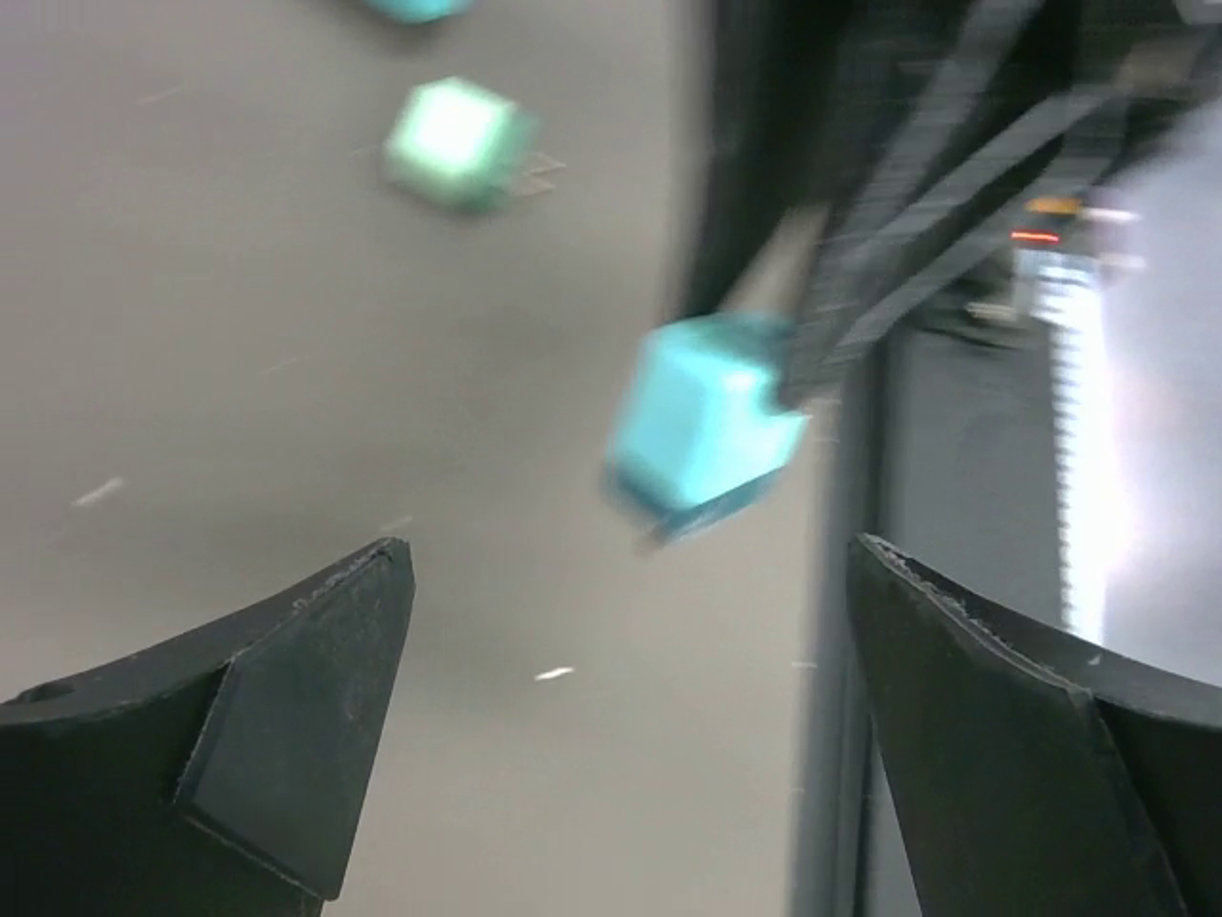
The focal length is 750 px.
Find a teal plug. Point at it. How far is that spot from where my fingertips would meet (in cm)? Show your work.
Where the fingertips would meet: at (625, 556), depth ≈ 14.9 cm
Teal plug: at (701, 444), depth ≈ 16.1 cm
Ahead = object depth − fingertip depth = 16.1 − 14.9 = 1.2 cm
Right of the fingertips ≈ 1.6 cm
Down from the fingertips ≈ -2.2 cm
Total distance = √(ahead² + right² + down²) = √(1.2² + 1.6² + (-2.2)²) = 3.0 cm
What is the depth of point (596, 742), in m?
0.311
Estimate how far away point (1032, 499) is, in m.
0.404
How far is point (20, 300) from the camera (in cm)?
27.8
